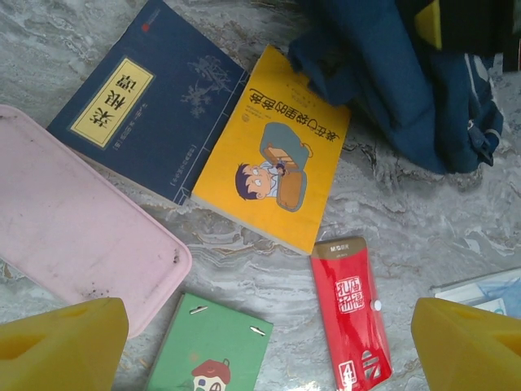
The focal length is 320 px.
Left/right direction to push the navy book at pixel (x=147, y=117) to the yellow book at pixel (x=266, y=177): right.
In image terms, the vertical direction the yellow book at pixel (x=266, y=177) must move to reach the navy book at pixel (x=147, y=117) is up.
